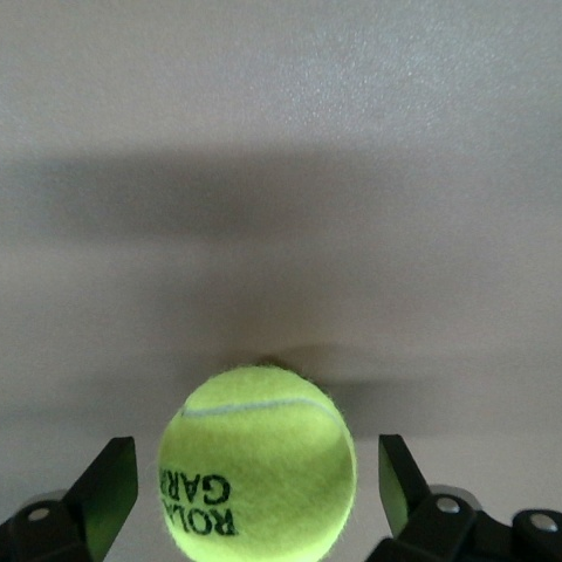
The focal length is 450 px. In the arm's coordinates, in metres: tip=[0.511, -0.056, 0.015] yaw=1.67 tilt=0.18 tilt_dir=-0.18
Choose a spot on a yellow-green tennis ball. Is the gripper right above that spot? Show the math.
Yellow-green tennis ball: at (259, 465)
Where the gripper would land: (257, 447)
Offset right in the picture ≈ 0.004 m
Offset up in the picture ≈ 0.018 m (measured parallel to the ground, though from here the point appears below the landing spot)
Picture right, in the arm's axes = (cos(yaw), sin(yaw)) = (cos(1.67), sin(1.67)) = (-0.099, 0.995)
Picture up, in the arm's axes = (-sin(yaw), cos(yaw)) = (-0.995, -0.099)
Move = offset right × picture right + offset up × picture up = 0.004 × (-0.099, 0.995) + 0.018 × (-0.995, -0.099) = (-0.018, 0.002) m
New position = tip + move = (0.511, -0.056) + (-0.018, 0.002) = (0.493, -0.054) m
Distance to move = √((-0.018)² + 0.002²) = 0.018 m
Lined up (within 0.02 m)? 0.018 < 0.02, so yes
